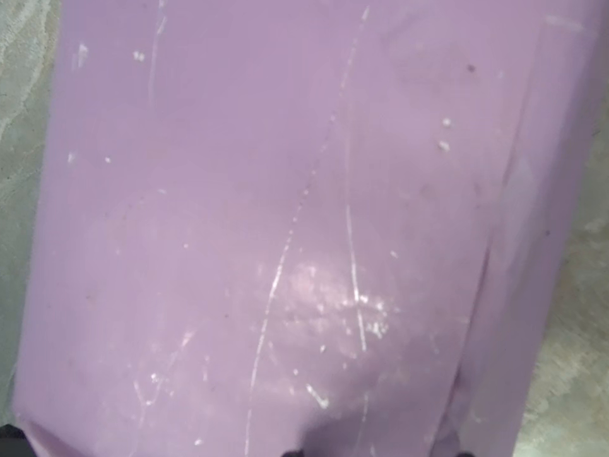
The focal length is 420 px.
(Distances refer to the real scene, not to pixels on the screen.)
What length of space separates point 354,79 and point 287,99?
0.015 meters

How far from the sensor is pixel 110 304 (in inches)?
4.75

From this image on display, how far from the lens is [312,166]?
86mm

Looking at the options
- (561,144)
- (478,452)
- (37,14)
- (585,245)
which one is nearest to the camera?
(561,144)

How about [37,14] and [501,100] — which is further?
[37,14]

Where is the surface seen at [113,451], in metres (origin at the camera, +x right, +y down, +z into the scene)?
(-0.049, 0.056, 0.124)

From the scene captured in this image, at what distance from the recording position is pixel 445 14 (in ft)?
0.233

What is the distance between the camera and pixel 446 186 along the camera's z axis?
72 millimetres

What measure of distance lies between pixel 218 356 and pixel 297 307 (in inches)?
0.97

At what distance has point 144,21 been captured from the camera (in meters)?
0.111

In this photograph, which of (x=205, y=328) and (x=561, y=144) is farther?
(x=205, y=328)

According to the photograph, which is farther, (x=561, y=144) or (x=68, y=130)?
(x=68, y=130)

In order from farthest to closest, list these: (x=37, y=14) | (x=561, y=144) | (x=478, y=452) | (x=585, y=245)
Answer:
(x=37, y=14) > (x=585, y=245) > (x=478, y=452) > (x=561, y=144)

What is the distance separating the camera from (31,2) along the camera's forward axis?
0.888 feet

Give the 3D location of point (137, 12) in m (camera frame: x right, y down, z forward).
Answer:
(-0.039, -0.049, 0.112)

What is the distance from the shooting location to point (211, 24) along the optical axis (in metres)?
0.100

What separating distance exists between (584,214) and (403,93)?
92 mm

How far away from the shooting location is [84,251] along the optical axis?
0.125 metres

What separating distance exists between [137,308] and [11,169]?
0.221m

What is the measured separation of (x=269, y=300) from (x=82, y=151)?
6.8cm

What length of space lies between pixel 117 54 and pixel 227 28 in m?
0.035

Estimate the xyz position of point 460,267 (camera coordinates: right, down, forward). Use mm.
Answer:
(27, 6, 71)

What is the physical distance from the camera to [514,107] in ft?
0.215
